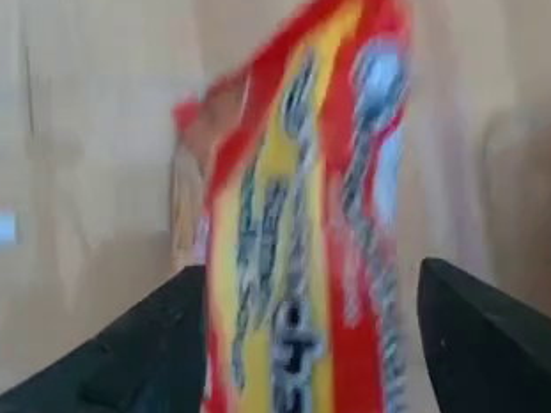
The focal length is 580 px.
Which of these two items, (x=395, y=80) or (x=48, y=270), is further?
(x=48, y=270)

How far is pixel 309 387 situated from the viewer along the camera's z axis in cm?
11.8

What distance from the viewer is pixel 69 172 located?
21.3 centimetres

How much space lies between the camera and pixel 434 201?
244 millimetres

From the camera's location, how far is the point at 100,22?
0.222 m

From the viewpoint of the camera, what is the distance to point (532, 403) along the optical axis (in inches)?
2.85

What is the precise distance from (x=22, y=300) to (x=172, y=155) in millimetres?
76

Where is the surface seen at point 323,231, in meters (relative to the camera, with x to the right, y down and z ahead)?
(0.010, 0.005, 0.120)

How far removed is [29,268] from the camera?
0.675ft

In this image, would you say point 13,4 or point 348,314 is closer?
point 348,314

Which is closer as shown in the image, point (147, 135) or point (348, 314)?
point (348, 314)

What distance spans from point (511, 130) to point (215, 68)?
13.2cm

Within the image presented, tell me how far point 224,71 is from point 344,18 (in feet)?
0.358

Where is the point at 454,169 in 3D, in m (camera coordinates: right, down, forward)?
(0.076, -0.016, 0.248)

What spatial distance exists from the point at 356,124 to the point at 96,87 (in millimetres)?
132

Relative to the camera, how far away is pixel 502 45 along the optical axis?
26.0cm

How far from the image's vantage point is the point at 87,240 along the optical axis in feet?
0.693
